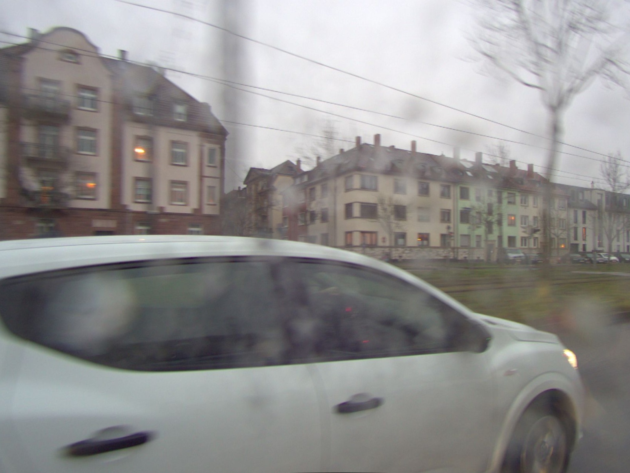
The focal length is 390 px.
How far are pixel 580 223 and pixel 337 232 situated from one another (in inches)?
1857

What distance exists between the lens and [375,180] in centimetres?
4530

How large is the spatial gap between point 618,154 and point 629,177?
6.62 feet

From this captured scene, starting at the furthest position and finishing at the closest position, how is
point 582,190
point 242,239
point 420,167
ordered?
1. point 582,190
2. point 420,167
3. point 242,239

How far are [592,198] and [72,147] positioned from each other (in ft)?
254

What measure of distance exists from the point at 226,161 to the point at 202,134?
0.43 metres

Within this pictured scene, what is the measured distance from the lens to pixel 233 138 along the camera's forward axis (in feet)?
15.9

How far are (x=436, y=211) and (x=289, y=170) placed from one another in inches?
1224

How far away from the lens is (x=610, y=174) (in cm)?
2980

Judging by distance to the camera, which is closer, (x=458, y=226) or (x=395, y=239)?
(x=395, y=239)

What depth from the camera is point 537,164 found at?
8554mm

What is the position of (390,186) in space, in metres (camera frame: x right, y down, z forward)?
(9.05, -5.71, 46.08)

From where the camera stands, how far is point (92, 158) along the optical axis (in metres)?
32.5

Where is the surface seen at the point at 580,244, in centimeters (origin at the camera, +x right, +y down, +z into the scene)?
(4713, 129, 6568)

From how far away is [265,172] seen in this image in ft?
96.9

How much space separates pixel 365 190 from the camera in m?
44.5

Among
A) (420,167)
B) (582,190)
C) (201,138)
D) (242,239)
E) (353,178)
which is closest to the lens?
(242,239)

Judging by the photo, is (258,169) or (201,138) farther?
(258,169)

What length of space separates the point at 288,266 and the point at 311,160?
18.1 m

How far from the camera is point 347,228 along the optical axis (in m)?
45.4

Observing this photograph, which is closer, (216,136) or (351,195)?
(216,136)

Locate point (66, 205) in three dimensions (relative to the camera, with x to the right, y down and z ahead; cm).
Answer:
(-1920, -228, 3154)

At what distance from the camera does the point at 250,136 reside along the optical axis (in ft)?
16.2
